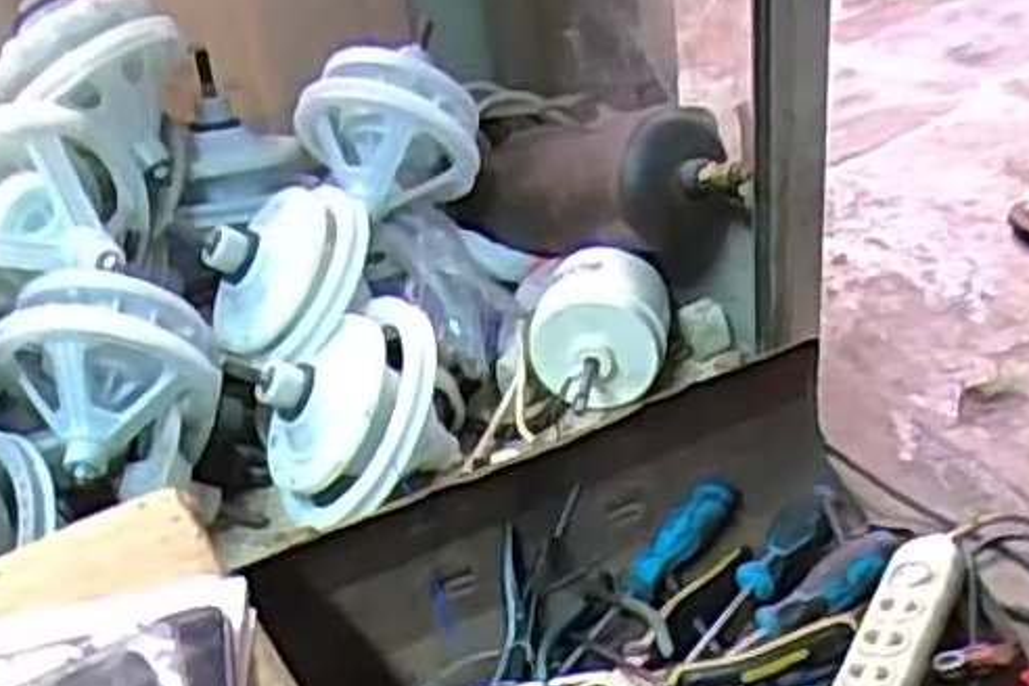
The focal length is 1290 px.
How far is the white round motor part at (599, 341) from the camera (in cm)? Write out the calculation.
Edges: (599, 248), (599, 413)
True size ≈ 12.2 cm
Apparent size = 413 - 248 = 165 px
Depth = focal length * true size / apparent size = 1290 * 12.2 / 165 = 95.4 cm
